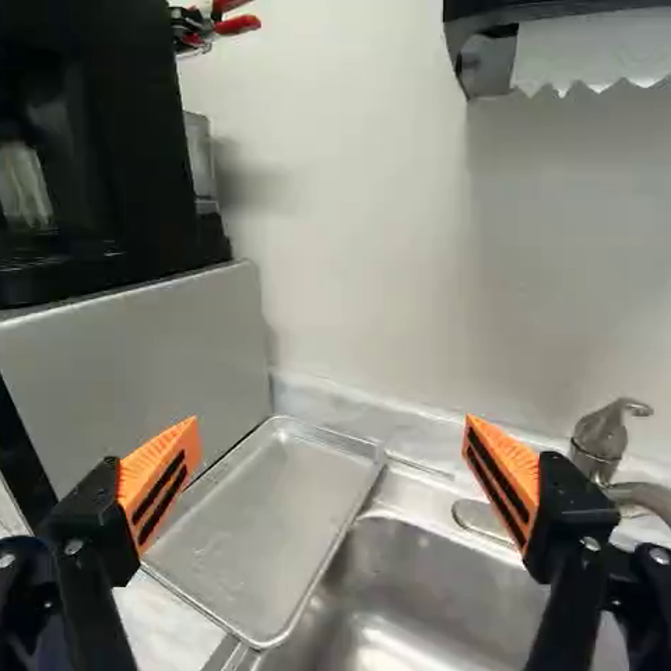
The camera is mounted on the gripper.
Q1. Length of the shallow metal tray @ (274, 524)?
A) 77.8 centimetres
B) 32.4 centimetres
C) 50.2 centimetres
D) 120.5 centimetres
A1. B

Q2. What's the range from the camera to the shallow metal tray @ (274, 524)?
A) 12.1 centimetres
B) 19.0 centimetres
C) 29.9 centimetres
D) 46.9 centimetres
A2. D

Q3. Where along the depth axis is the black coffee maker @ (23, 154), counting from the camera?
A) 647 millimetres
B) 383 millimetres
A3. B

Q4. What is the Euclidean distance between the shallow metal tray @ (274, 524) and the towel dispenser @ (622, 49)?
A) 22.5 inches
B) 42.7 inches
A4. A

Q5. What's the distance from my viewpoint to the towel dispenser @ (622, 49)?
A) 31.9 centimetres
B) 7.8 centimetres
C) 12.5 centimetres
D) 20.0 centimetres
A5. D

